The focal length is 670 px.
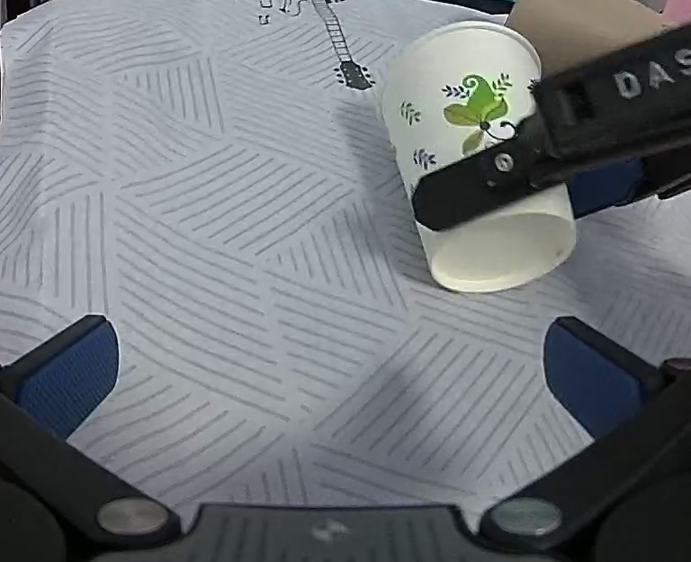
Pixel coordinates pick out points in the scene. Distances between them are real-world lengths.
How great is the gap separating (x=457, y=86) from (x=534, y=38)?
102 millimetres

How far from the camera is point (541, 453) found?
0.676 feet

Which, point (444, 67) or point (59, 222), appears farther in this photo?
point (444, 67)

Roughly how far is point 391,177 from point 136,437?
0.152 meters

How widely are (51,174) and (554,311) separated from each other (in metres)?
0.192

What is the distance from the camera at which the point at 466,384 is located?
0.218m

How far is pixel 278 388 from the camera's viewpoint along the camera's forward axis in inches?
7.81

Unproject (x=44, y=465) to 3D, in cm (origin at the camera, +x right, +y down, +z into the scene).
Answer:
(-3.4, 2.3, 7.1)

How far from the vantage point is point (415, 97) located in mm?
235

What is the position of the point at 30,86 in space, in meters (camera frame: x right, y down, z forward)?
(-0.130, -0.076, 0.246)

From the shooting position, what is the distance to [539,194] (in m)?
0.203

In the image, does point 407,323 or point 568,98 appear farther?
point 407,323

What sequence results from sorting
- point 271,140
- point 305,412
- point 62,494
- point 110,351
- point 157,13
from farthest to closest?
point 157,13, point 271,140, point 305,412, point 110,351, point 62,494

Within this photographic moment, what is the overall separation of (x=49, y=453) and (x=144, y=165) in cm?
18.1

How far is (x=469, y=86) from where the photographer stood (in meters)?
0.225

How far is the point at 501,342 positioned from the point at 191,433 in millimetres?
113

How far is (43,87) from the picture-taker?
0.247 metres

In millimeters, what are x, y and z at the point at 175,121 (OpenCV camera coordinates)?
(-68, -63, 258)

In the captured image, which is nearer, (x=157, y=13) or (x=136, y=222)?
(x=136, y=222)

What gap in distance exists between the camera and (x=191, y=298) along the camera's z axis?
0.687 feet

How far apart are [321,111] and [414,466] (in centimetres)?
16.4

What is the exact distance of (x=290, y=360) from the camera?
0.673 feet

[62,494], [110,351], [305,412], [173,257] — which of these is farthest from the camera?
[173,257]
